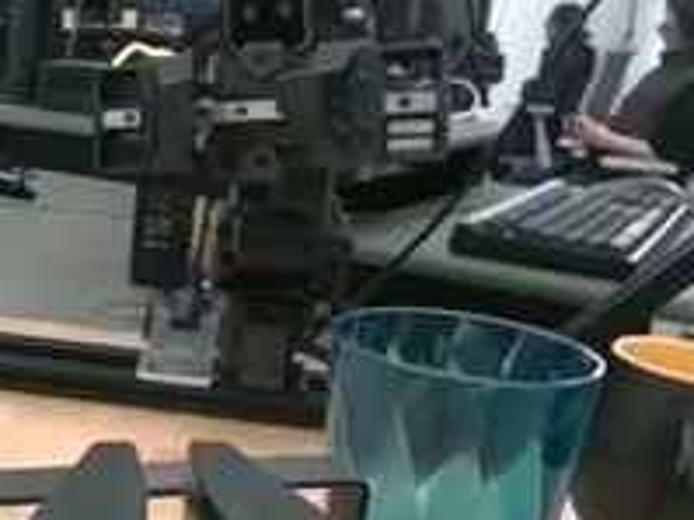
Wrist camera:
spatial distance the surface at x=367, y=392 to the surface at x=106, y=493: 30 centimeters
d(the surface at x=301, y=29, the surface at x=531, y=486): 31 centimeters
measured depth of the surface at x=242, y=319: 77 centimeters
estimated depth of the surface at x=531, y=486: 38 centimeters
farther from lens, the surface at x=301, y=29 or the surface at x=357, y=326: the surface at x=301, y=29
